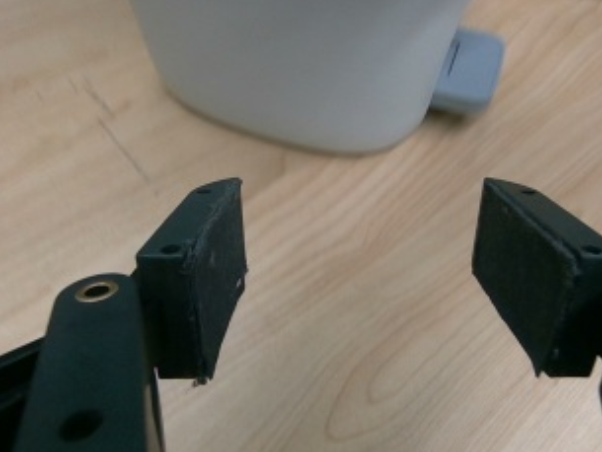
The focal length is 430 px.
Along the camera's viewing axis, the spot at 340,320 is 7.5 in out.
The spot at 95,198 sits 9.2 in from the camera.
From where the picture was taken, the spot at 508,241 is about 3.6 in away.
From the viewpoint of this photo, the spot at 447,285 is 7.8 in away.
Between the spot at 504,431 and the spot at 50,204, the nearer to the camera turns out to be the spot at 504,431.
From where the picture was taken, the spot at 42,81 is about 11.3 in away.
